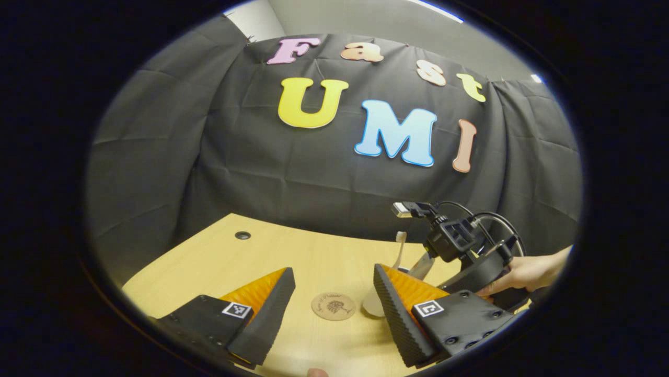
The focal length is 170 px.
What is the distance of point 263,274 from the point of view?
382 mm

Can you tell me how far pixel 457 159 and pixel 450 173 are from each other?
10.2 cm

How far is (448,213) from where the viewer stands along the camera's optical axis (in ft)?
2.698

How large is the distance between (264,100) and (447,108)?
1080mm

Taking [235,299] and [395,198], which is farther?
[395,198]

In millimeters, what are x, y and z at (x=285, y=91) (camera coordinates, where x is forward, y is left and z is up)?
(766, 282, 649)

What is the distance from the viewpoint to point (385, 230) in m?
0.876

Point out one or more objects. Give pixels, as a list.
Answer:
- cup (372, 303)

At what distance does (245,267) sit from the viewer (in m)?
0.387

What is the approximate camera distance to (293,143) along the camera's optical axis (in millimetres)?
819

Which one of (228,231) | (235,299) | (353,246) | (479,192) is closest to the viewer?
(235,299)

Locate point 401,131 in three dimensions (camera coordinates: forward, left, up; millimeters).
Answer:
(775, -345, 355)

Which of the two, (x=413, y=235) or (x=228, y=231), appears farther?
(x=413, y=235)

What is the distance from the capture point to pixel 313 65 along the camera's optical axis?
2.409ft

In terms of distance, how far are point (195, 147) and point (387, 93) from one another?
3.943 ft

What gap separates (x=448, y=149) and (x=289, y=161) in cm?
88.2

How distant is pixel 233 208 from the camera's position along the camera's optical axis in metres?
0.865

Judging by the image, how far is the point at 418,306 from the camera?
0.064m
